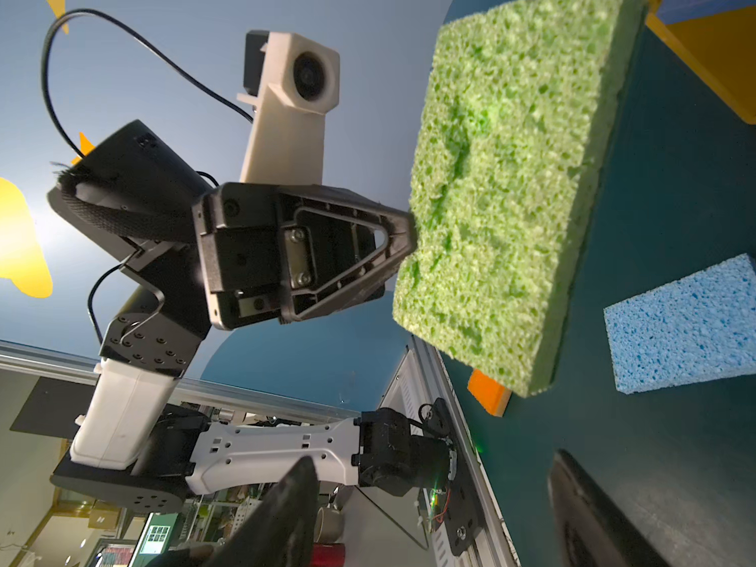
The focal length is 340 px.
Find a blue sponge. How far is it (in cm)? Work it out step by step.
Pixel: (700, 330)
Edge pixels: (690, 275), (707, 380)
Apparent size = √((707 - 690)² + (380 - 275)²) = 106 px
Real size ≈ 7.8 cm
Distance from the camera = focal length · real size / apparent size = 340 · 7.8 / 106 = 25.0 cm
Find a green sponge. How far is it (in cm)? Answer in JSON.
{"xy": [529, 61], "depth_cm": 10.6}
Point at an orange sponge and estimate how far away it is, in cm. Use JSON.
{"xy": [492, 395], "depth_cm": 44.6}
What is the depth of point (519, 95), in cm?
10.9
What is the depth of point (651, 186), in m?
0.351
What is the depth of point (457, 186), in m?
0.127
